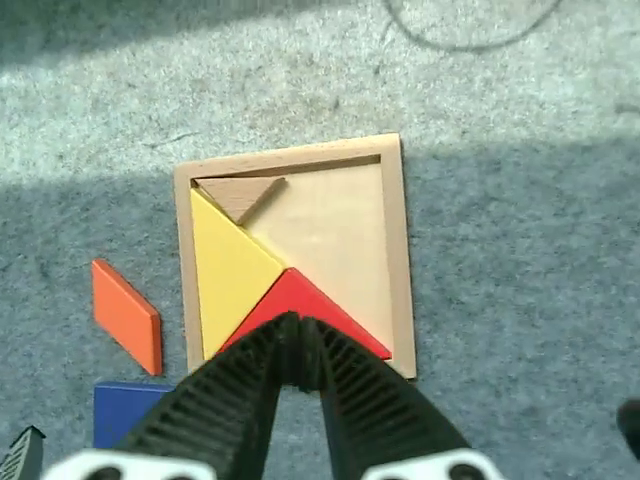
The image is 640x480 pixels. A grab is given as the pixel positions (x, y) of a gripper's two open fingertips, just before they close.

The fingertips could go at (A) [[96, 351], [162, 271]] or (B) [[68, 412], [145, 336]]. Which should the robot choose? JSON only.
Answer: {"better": "A", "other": "finger_hits_object"}

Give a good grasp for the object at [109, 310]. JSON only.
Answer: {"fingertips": [[108, 346], [157, 283]]}

